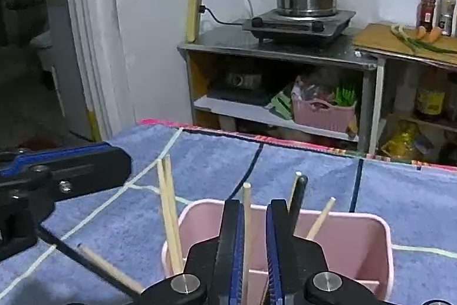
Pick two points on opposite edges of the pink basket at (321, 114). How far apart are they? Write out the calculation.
Actual size ~ 21.8 cm
Edge pixels: (292, 110), (353, 119)
Size in the image = sqrt((353 - 292)**2 + (119 - 110)**2) = 62 px
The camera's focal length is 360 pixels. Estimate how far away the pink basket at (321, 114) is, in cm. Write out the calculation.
Depth = focal length * actual size / size in the image = 360 * 21.8 / 62 = 126.6 cm
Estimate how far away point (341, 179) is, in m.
0.49
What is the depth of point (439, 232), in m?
0.39
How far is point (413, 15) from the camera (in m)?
1.34
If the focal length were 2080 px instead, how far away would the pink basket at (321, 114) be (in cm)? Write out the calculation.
Depth = focal length * actual size / size in the image = 2080 * 21.8 / 62 = 731.4 cm
